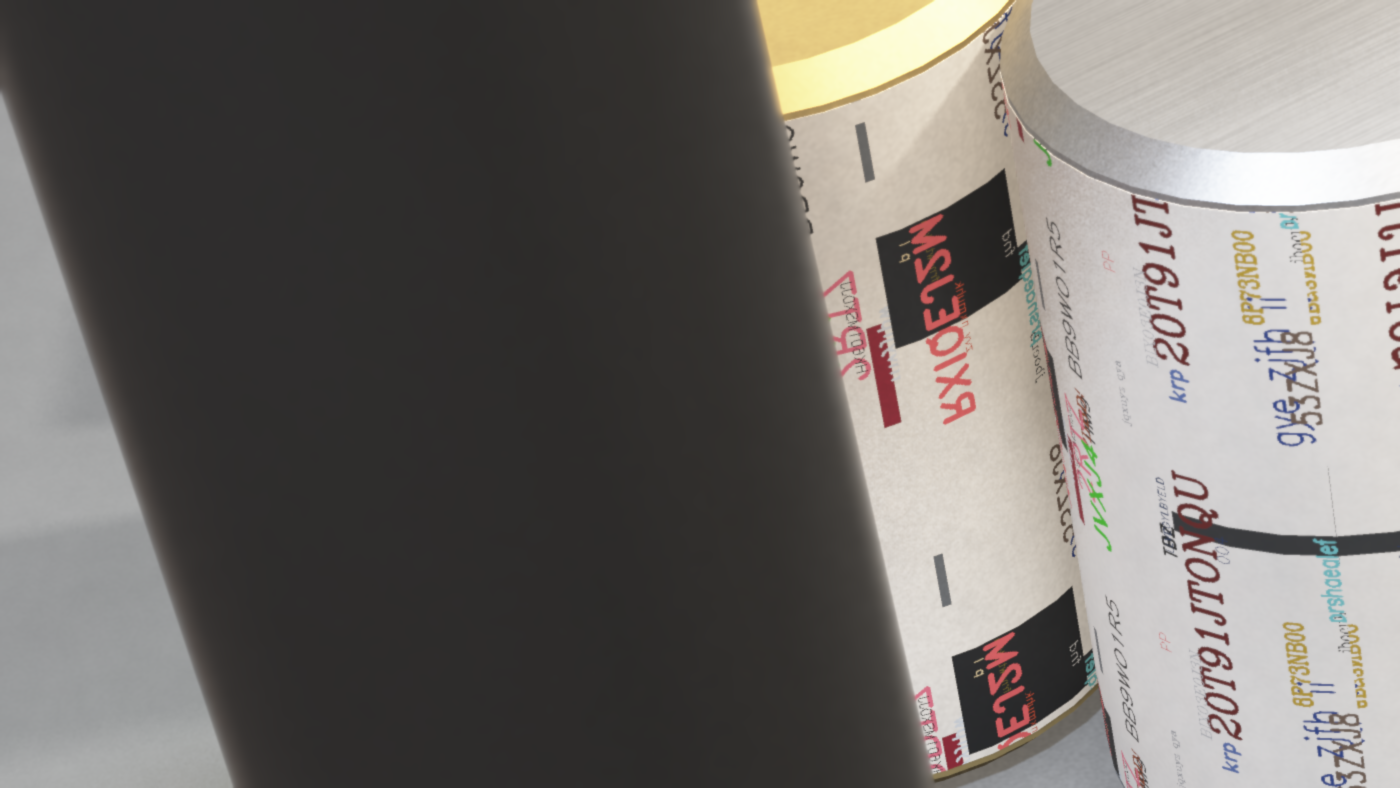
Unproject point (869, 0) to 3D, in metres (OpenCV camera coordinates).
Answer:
(0.020, -0.046, 0.587)

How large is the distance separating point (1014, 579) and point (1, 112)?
0.404m

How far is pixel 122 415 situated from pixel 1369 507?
0.989 ft

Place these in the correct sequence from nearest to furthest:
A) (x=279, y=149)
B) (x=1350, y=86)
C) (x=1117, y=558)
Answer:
(x=279, y=149) → (x=1350, y=86) → (x=1117, y=558)

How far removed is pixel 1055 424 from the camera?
0.621 meters

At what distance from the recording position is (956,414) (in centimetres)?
60.9

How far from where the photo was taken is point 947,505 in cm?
61.5

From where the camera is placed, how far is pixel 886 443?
607 millimetres

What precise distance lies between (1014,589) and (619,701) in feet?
1.125

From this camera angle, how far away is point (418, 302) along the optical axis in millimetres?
269

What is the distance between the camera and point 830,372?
0.974ft

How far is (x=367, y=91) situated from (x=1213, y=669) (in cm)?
34.4

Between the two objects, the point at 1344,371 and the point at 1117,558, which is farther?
the point at 1117,558

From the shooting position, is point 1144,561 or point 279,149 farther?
point 1144,561

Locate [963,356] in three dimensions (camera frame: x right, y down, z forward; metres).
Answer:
(0.032, -0.004, 0.605)

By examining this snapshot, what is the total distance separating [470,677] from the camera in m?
0.284

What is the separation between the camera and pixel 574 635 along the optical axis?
0.284 metres

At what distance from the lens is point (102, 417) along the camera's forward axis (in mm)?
892

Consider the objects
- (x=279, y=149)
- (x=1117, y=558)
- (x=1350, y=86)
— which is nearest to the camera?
(x=279, y=149)

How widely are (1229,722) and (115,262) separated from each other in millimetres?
338

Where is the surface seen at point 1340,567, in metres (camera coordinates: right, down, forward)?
(0.073, 0.020, 0.575)

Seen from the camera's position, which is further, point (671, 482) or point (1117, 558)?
point (1117, 558)

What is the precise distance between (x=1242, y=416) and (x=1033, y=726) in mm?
85
